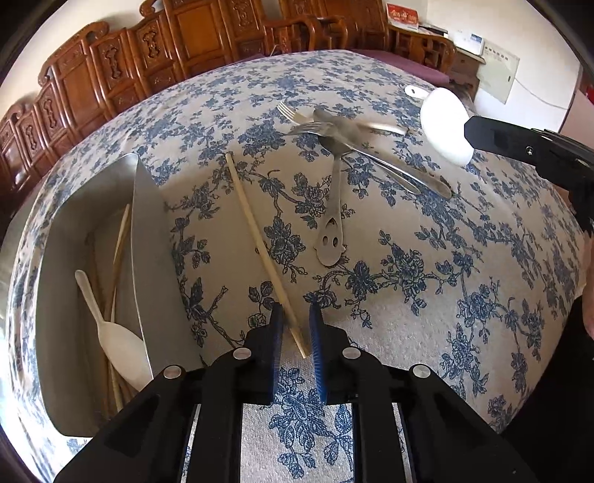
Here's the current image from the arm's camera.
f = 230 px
Could you estimate how far the spot at column 334, row 388 is from the camera? 6.5 cm
The spot at column 471, row 143 is how far from the camera? 8.8 cm
How far do you reckon the spot at column 334, row 388 is from the spot at column 307, row 156? 19.1 cm
Figure out whether the spot at column 307, row 156 or the spot at column 371, row 89 is nearer the camera. the spot at column 307, row 156
